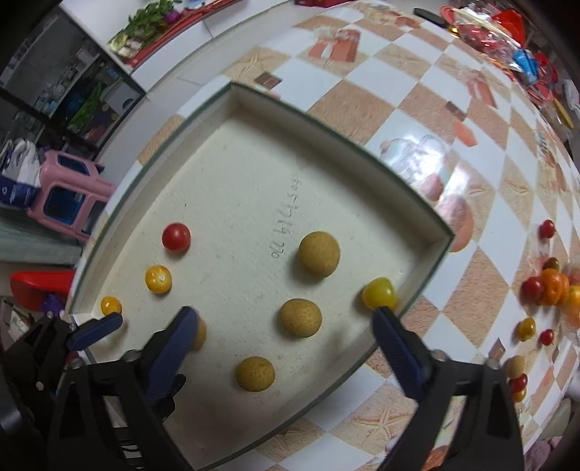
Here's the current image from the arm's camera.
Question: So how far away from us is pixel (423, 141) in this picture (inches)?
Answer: I'd say 6.1in.

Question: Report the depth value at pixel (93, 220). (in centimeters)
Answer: I'd estimate 90.1cm.

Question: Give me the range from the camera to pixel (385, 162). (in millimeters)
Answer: 158mm from the camera.

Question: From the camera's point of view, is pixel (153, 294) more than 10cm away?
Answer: Yes

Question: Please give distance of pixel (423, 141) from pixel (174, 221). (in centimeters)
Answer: The distance is about 23.1cm.

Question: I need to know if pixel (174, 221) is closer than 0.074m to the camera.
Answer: No

